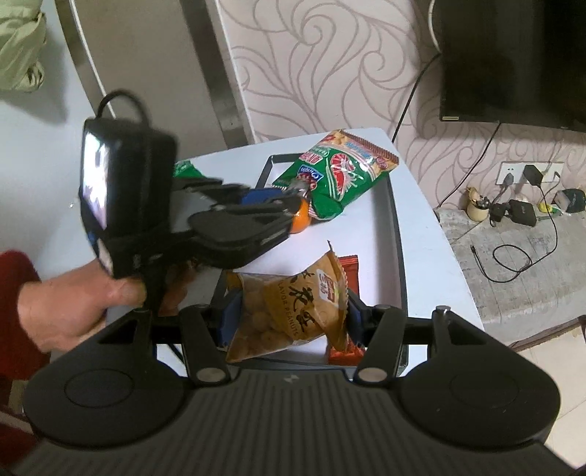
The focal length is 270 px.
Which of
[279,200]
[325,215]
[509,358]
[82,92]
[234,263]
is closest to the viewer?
[509,358]

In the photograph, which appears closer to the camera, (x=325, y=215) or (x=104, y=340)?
(x=104, y=340)

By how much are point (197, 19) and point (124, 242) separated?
0.519m

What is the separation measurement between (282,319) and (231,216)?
3.36 inches

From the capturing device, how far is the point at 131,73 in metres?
0.474

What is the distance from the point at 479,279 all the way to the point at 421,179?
335 millimetres

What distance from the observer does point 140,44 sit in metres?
0.426

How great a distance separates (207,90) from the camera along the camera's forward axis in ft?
1.716

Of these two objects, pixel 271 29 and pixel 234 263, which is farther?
pixel 271 29

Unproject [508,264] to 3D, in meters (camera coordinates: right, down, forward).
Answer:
(0.631, 0.098, 0.616)

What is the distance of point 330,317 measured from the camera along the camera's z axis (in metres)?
0.112

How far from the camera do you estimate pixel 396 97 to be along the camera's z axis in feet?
1.851

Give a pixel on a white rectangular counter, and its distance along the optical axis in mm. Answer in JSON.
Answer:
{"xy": [432, 234], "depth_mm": 298}

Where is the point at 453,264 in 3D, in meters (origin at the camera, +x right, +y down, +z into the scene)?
(0.177, 0.037, 0.264)

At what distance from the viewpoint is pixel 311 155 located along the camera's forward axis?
32.3 cm

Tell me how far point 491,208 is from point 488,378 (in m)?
0.916

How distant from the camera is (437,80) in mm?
513

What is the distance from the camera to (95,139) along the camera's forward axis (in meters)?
0.110

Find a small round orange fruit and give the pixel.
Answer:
(299, 220)

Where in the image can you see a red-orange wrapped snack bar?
(348, 267)
